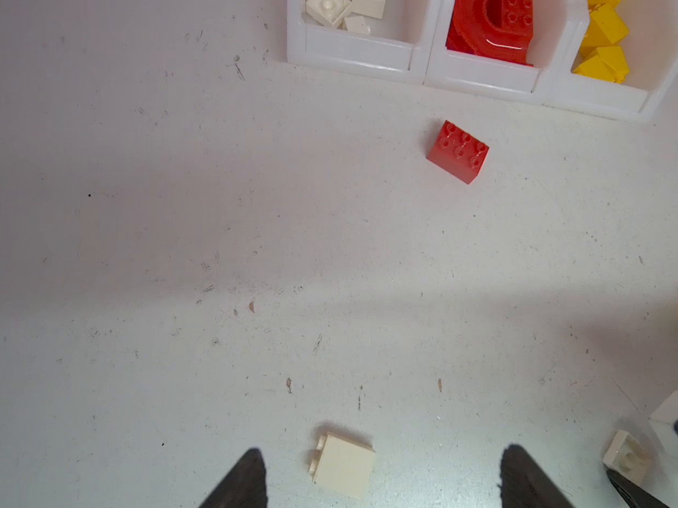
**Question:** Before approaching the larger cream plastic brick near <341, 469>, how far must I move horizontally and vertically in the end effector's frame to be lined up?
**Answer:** 2.6 centimeters to the left, then 15.1 centimeters down

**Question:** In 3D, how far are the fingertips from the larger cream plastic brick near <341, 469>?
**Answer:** approximately 18.8 centimeters

